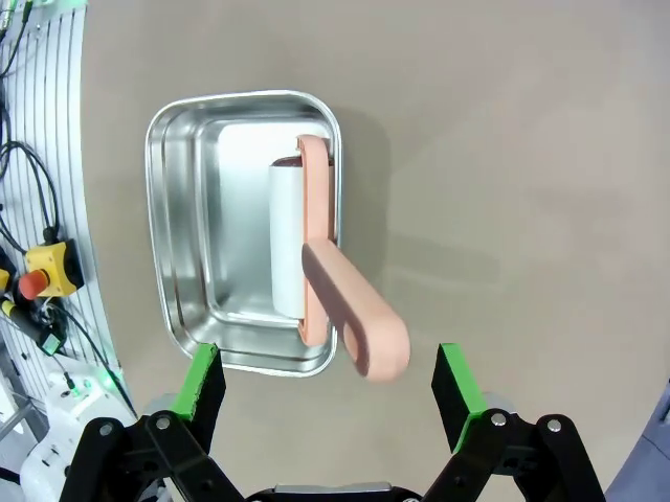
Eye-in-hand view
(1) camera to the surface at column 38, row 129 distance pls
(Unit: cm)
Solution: 44.2 cm.
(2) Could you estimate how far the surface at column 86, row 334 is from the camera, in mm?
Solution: 533 mm.
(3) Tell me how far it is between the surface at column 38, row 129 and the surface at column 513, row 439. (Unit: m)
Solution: 0.679 m.
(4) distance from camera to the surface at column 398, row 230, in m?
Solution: 0.269 m.
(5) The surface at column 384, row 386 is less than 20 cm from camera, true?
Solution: No.
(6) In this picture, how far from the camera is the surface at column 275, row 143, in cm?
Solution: 26.0 cm.
